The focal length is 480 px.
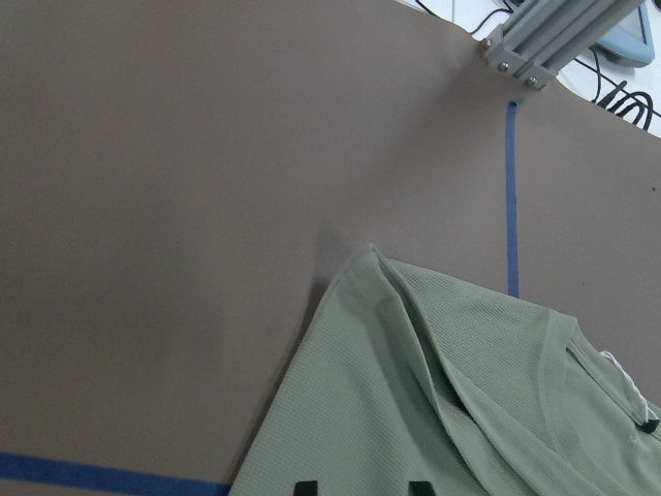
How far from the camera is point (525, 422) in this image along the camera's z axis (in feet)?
1.029

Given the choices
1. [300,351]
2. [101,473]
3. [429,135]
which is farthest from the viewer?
[429,135]

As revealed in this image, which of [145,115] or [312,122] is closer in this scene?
[145,115]

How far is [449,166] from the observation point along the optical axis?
37.4cm

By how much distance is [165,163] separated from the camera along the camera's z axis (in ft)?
0.916

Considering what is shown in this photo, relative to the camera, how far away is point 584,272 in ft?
1.293

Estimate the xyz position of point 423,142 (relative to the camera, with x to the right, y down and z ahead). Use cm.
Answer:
(7.2, -8.4, 37.2)

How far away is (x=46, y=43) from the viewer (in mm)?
275

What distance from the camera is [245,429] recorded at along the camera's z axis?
0.808 ft

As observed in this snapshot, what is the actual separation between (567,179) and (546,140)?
0.041 metres

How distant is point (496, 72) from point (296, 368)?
0.332m

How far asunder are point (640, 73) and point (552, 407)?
0.684m

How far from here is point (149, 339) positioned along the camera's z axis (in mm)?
242

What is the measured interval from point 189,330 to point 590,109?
45.2 cm

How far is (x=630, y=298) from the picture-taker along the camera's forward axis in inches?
16.02

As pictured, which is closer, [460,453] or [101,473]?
[101,473]

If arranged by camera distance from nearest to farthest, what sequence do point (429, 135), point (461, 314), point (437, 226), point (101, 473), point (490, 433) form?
1. point (101, 473)
2. point (490, 433)
3. point (461, 314)
4. point (437, 226)
5. point (429, 135)

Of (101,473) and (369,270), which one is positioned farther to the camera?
(369,270)

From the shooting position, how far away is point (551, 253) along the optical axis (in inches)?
15.21

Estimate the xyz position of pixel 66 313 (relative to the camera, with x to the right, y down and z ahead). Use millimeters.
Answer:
(-127, 30, 231)

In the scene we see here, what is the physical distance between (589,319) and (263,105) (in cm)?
29.5

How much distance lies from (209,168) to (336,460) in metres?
0.181

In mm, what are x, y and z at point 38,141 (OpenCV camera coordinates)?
(-155, -58, 254)
